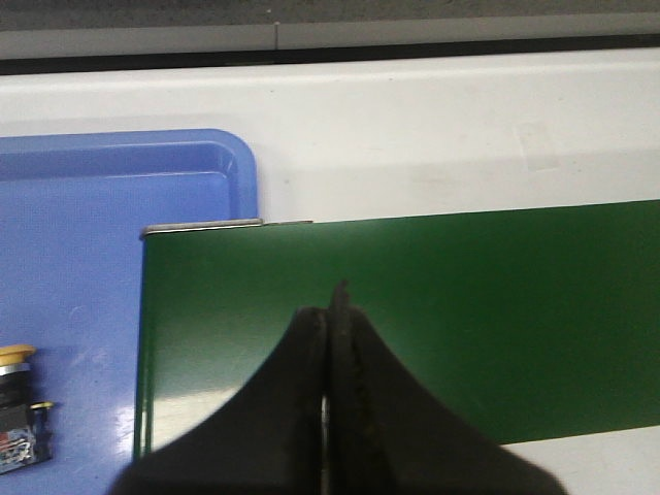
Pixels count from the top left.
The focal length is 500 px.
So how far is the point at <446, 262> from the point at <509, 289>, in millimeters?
It comes to 45 mm.
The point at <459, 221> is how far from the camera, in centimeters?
Estimated at 34.9 cm.
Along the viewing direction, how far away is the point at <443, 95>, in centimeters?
About 46.8 cm from the camera.
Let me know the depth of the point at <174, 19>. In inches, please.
Around 15.7 in.
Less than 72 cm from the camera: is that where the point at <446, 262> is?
Yep
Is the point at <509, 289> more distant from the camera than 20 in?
Nope
